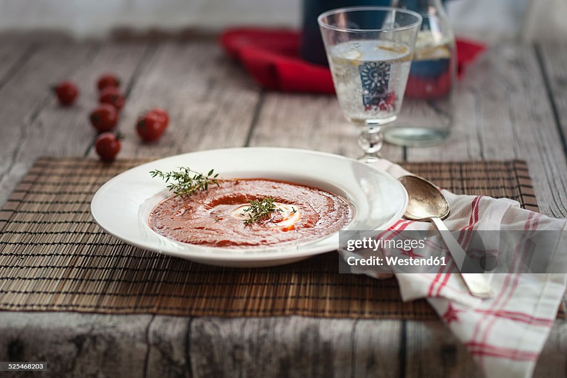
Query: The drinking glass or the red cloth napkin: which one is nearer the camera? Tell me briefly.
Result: The drinking glass is nearer the lens.
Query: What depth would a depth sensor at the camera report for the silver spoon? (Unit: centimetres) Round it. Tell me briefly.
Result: The depth is 84 centimeters.
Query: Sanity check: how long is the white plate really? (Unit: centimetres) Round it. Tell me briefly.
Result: Maybe 26 centimeters.
